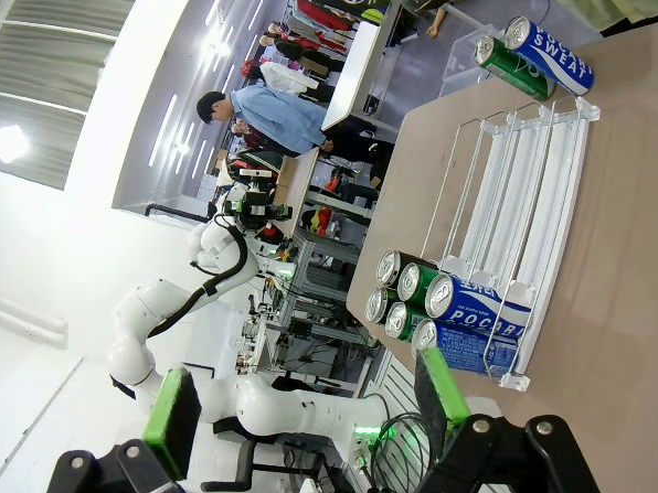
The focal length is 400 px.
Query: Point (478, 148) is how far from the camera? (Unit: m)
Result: 0.84 m
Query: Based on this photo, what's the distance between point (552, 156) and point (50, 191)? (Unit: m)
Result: 4.59 m
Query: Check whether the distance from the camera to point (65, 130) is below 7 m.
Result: yes
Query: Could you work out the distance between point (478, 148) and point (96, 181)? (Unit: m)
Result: 4.08 m
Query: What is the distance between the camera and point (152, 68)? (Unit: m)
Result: 3.75 m
